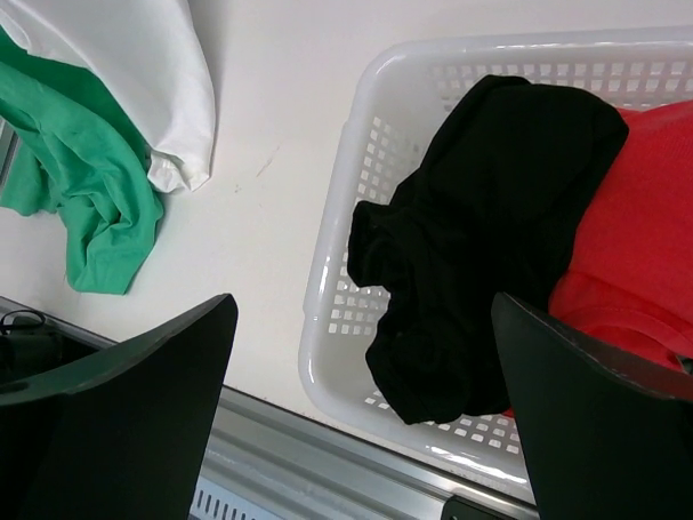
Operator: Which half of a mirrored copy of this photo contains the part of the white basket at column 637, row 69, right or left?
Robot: left
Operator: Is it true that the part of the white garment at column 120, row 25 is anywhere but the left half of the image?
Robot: no
